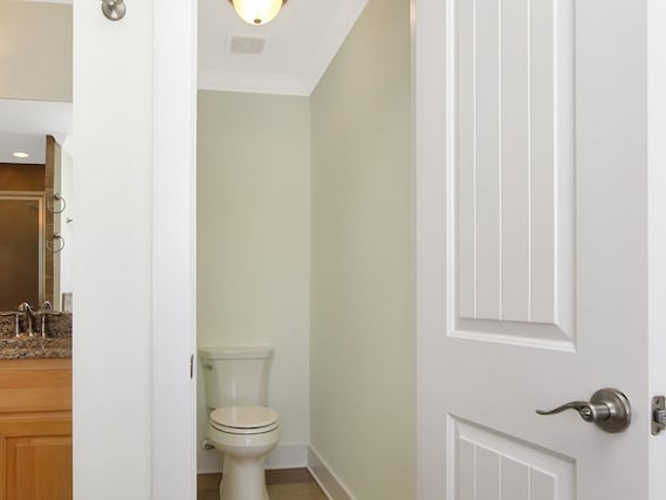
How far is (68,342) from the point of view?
255cm

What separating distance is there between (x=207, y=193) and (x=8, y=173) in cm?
138

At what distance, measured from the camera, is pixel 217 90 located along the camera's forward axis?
12.9ft

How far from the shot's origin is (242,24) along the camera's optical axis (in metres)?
3.19

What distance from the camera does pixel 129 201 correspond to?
58.0 inches

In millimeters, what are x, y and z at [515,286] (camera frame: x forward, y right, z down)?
(1156, 339, 67)

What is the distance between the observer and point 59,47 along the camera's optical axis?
2514 mm

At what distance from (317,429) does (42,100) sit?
2.32 m

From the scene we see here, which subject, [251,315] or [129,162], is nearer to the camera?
[129,162]

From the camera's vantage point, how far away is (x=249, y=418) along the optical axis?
10.4 feet

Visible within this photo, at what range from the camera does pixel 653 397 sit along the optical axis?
35.3 inches

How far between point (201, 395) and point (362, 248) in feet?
5.16

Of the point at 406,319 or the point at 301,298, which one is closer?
the point at 406,319

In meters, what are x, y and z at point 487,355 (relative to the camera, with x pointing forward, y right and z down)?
(1.24, 0.31, 0.21)

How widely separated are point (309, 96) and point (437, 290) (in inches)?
112

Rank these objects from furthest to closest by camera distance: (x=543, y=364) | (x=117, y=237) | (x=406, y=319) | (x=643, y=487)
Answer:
(x=406, y=319) → (x=117, y=237) → (x=543, y=364) → (x=643, y=487)

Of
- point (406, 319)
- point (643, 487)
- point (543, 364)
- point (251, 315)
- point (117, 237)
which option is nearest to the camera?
point (643, 487)

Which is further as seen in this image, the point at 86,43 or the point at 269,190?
the point at 269,190

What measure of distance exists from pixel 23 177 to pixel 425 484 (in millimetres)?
2090

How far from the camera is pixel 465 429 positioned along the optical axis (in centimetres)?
133

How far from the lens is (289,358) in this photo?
13.0ft

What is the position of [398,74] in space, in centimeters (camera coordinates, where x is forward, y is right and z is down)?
(235, 25, -66)

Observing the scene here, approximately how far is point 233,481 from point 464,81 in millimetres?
2515
